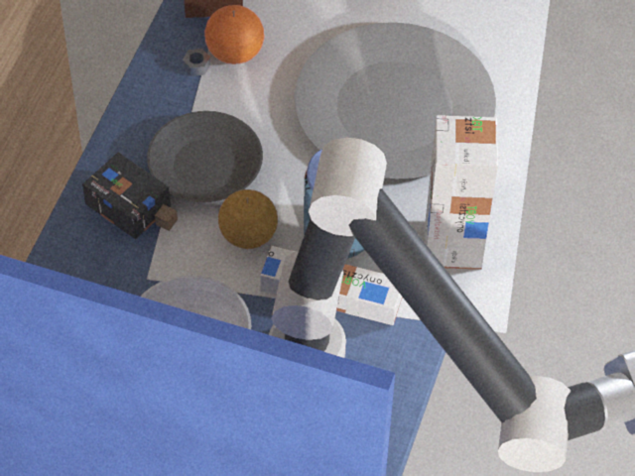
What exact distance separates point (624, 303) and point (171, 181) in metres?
1.067

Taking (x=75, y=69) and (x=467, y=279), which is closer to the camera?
(x=467, y=279)

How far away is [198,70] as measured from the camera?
8.023ft

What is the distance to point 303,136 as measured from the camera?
2397 millimetres

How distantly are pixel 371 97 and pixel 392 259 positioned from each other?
0.569 meters

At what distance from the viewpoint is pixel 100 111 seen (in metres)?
3.341

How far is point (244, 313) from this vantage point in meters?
2.195

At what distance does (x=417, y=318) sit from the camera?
2.238 m

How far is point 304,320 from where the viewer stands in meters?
2.076

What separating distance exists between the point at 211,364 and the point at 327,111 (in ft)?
2.329

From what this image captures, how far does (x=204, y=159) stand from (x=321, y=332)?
378 mm

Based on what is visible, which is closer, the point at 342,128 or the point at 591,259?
the point at 342,128

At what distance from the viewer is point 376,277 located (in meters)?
2.228

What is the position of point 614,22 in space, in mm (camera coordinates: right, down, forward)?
(561, -407, 3482)

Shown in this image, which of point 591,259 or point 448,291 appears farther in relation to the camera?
point 591,259

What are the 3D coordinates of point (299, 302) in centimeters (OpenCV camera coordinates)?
(-2.0, 7.2, 205.5)

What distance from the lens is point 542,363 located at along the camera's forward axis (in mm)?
3048

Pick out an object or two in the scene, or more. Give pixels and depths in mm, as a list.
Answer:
- nut [197,67]: 2440 mm
